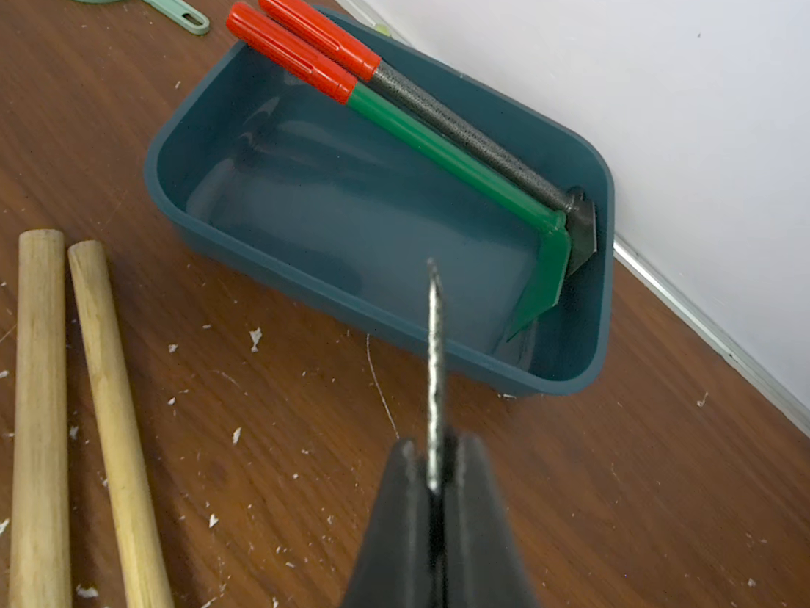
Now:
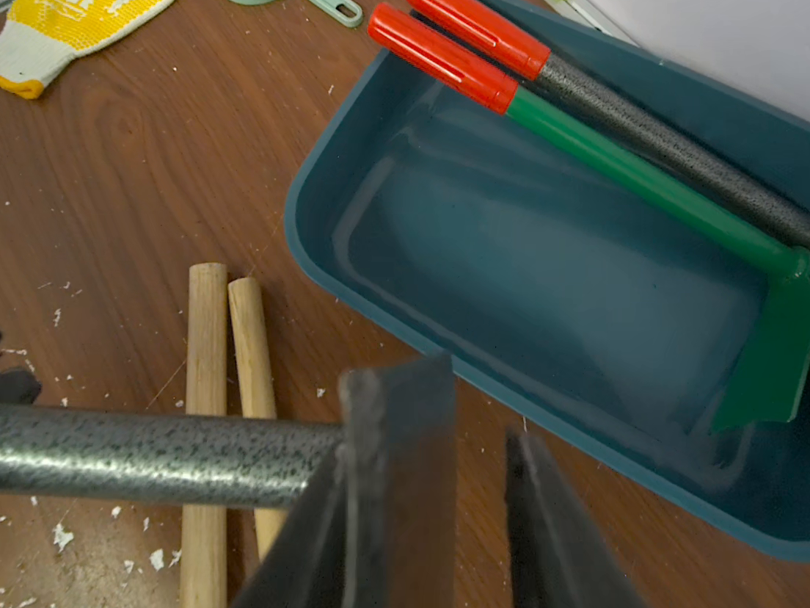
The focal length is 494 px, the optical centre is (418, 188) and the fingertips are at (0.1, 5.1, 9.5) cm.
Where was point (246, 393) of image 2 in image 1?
[93, 346]
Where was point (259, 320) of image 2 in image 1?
[105, 280]
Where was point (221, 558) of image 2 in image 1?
[64, 510]
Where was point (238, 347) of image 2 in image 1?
[81, 305]
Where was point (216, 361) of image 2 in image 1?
[54, 321]
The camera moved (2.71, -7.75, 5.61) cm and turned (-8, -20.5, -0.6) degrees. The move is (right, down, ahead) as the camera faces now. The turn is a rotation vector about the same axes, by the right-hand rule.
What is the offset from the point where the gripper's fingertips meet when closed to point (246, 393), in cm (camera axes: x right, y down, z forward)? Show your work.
Match in image 1: (93, 346)
Lens distortion: small
With the camera's turn undone = (93, 346) rotated by (8, 20.5, 0.6) degrees = (310, 254)
Shift in y = 254 - 393 = -139 px
Pixels from centre = 254 - 188 = 66 px
Depth = (focal length * move down - pixels from centre * move ahead) / shift = (494 * (-7.75) - 66 * 5.61) / (-139) = (-3828.5 - 370.26) / (-139) = -4198.76 / (-139) = 30.2 cm
Right of the camera ~ -10.6 cm
Down from the camera ~ 11.8 cm
Offset = (right, down, depth) - fingertips = (-10.6, 11.8, 30.2) - (0.1, 5.1, 9.5) = (-10.7, 6.7, 20.7) cm
Between the fingers? no
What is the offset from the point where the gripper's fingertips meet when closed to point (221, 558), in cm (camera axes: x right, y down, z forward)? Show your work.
Match in image 1: (64, 510)
Lens distortion: small
With the camera's turn undone = (64, 510) rotated by (8, 20.5, 0.6) degrees = (296, 378)
Shift in y = 378 - 558 = -180 px
Pixels from centre = 378 - 188 = 190 px
Depth = (focal length * move down - pixels from centre * move ahead) / shift = (494 * (-7.75) - 190 * 5.61) / (-180) = (-3828.5 - 1065.9) / (-180) = -4894.4 / (-180) = 27.2 cm
Right of the camera ~ -10.9 cm
Down from the camera ~ 19.1 cm
Offset = (right, down, depth) - fingertips = (-10.9, 19.1, 27.2) - (0.1, 5.1, 9.5) = (-11.0, 14.0, 17.7) cm
Between the fingers? no
